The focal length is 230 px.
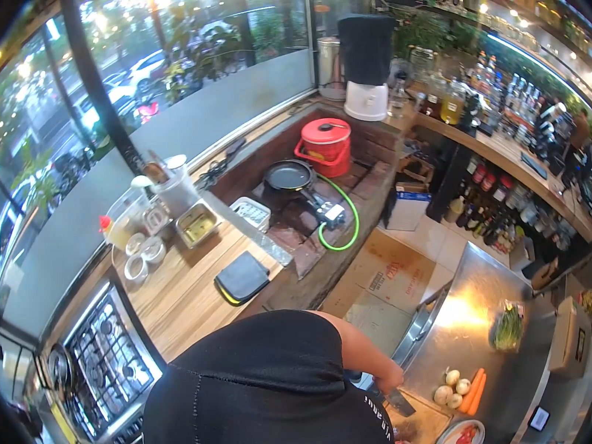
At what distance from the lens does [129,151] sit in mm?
731

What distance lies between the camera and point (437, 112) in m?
1.174

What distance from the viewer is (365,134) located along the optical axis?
1.296 m

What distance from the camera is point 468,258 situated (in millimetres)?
791

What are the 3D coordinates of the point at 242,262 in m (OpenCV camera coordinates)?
(-0.182, 0.137, 0.750)

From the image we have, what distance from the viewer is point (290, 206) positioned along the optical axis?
1.213m

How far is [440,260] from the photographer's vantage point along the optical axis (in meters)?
1.548

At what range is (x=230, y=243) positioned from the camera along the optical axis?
0.797 m

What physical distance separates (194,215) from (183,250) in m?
0.153

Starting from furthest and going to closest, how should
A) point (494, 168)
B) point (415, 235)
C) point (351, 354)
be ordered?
1. point (415, 235)
2. point (494, 168)
3. point (351, 354)

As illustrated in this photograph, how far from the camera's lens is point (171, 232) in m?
0.817

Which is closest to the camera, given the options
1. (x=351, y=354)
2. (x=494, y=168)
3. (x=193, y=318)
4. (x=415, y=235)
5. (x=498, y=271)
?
(x=351, y=354)

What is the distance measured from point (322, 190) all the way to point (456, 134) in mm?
987

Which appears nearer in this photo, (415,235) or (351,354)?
(351,354)

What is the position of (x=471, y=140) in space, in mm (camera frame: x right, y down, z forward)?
(1145, -537, 1103)

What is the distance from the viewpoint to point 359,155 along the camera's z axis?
1441 millimetres

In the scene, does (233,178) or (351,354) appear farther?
(233,178)

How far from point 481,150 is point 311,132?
1167 millimetres

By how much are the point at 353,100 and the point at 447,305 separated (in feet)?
3.843

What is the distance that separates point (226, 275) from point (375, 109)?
1129 mm

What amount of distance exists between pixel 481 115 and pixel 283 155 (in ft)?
4.919

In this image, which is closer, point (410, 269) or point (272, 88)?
point (272, 88)

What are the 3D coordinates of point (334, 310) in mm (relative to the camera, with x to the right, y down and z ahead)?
(255, 601, 1450)
